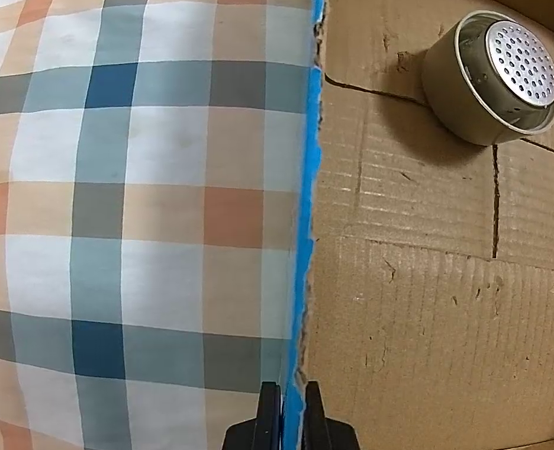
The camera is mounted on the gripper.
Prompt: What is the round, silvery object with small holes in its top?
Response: It looks like a metal container with a perforated top, perhaps a shaker or strainer.

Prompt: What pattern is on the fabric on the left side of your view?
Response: A plaid check pattern

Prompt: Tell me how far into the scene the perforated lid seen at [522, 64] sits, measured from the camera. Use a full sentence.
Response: The perforated lid seen at [522, 64] appears at a camera distance of 0.136 m.

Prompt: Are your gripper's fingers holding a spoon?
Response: No, there is no spoon in your gripper's fingers.

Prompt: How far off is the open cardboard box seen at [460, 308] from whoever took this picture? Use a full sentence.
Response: Along the camera's viewing axis, the open cardboard box seen at [460, 308] is 0.180 m out.

